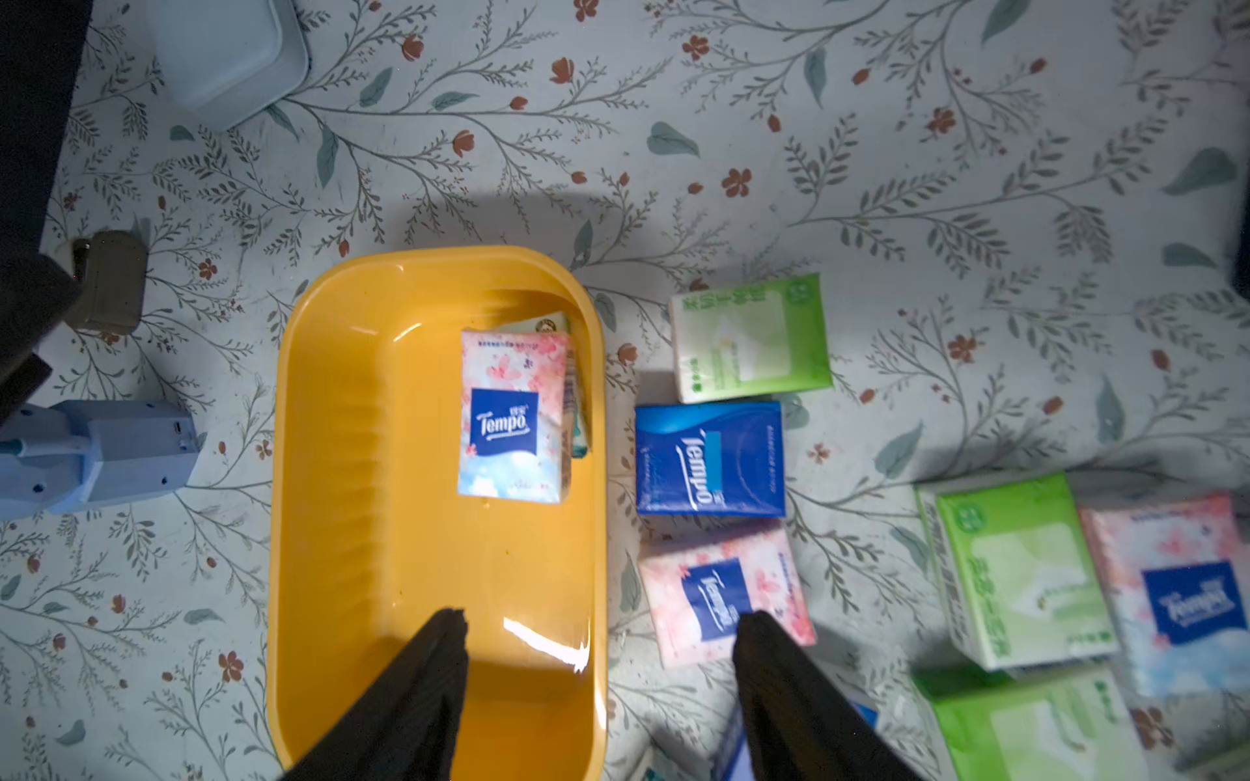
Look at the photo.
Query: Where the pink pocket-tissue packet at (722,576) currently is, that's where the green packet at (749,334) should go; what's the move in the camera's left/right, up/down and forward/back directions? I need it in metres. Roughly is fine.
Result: left 0.01, down 0.11 and back 0.00
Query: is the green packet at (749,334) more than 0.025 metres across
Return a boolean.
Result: true
